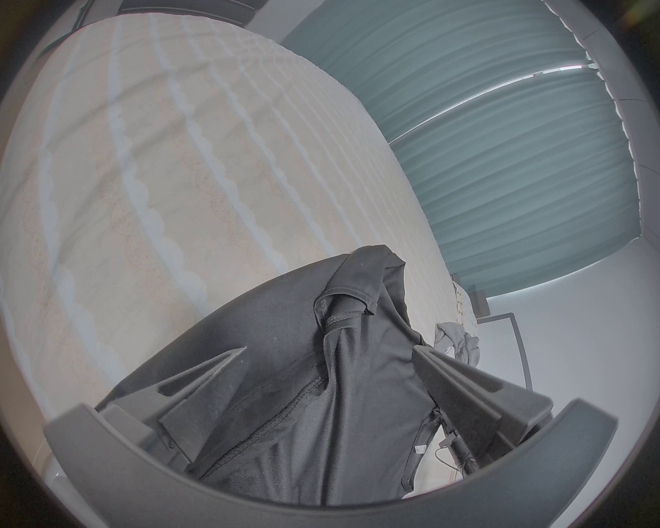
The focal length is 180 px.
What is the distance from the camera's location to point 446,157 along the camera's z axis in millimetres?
1088

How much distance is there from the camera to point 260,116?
0.200m

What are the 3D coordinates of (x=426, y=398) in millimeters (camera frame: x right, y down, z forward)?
(229, 320, 326)

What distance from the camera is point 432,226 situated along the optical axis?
1.405m

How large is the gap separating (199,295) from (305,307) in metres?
0.091

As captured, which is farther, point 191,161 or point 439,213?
point 439,213

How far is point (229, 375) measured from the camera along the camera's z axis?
0.237 ft

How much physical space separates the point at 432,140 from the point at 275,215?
59.66 inches

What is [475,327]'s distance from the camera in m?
1.120

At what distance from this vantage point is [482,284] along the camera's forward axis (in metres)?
1.398

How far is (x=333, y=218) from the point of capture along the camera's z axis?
258 mm

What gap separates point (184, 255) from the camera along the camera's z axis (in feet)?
0.355

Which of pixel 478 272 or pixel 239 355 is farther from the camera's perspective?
pixel 478 272

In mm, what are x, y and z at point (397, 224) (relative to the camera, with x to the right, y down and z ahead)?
(193, -111, 483)

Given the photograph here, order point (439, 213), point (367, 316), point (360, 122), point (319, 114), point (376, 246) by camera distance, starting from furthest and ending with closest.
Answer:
1. point (439, 213)
2. point (360, 122)
3. point (319, 114)
4. point (376, 246)
5. point (367, 316)

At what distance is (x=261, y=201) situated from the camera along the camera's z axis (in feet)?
0.567

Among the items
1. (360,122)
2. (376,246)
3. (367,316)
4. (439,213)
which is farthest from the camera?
(439,213)

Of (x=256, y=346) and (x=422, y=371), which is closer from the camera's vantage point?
(x=422, y=371)

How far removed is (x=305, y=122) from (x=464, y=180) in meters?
1.416

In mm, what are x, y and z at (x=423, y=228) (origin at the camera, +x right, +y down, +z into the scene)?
(485, -184, 848)

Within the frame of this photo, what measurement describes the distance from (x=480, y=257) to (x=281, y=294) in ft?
5.954

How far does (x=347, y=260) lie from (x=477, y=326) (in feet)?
5.410

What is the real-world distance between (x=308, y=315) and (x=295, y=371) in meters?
0.052
